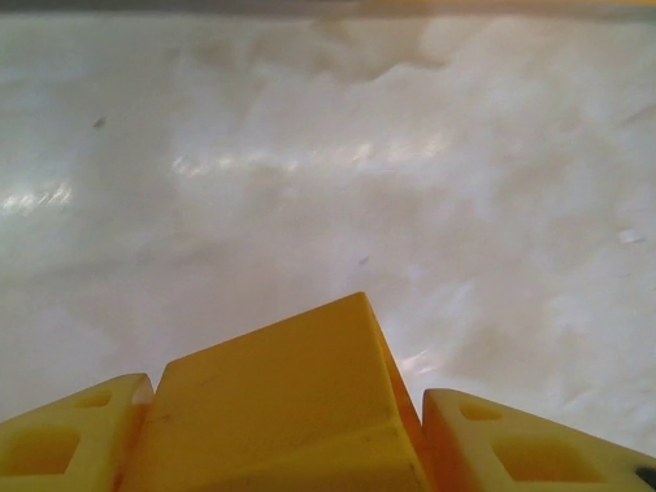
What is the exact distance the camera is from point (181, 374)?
0.291 feet

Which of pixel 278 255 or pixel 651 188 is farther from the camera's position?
pixel 651 188

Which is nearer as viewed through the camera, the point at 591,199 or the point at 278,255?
the point at 278,255

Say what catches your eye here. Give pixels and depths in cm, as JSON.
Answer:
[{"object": "table", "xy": [270, 170], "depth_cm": 15.0}, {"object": "yellow-orange sloped brick", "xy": [270, 456], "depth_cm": 6.4}]

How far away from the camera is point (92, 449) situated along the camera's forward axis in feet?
0.217

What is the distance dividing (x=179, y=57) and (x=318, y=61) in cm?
4.1

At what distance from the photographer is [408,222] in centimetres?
17.0

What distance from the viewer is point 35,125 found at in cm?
12.4

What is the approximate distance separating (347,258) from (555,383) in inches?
4.06

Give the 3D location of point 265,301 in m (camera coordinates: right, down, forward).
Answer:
(-0.019, 0.017, 0.155)

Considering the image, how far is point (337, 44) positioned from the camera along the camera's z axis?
151mm

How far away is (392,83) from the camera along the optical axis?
0.525 ft

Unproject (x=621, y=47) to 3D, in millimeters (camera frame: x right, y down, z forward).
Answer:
(108, -73, 192)

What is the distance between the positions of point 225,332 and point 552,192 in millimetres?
127

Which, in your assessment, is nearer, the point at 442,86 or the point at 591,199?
the point at 442,86

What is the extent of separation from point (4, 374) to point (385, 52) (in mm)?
143

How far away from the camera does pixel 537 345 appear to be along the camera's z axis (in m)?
0.198

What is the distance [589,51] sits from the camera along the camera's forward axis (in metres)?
0.187
